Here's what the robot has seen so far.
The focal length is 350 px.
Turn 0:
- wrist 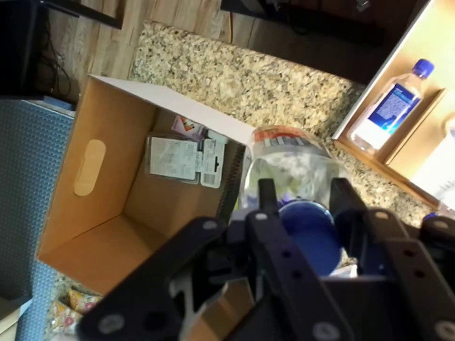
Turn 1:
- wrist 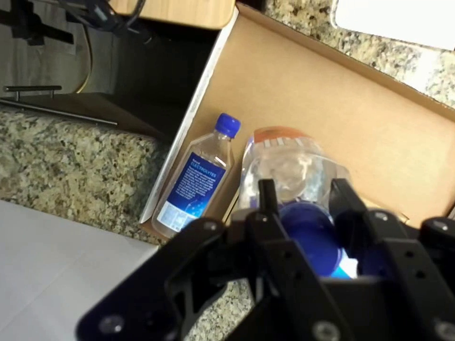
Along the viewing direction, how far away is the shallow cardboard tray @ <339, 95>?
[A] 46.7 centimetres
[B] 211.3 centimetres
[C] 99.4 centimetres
A
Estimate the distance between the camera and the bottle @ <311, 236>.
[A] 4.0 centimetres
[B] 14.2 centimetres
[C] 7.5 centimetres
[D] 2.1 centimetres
B
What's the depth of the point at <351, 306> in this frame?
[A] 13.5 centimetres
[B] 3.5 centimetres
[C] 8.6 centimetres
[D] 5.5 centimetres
C
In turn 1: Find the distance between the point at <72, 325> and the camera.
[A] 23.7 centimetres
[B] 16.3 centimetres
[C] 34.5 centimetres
C
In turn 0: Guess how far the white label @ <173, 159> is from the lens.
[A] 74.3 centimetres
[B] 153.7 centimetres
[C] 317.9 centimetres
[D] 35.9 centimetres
A
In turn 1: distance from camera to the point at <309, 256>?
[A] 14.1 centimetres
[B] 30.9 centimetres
A
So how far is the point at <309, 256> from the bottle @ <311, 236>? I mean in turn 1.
0.8 centimetres.
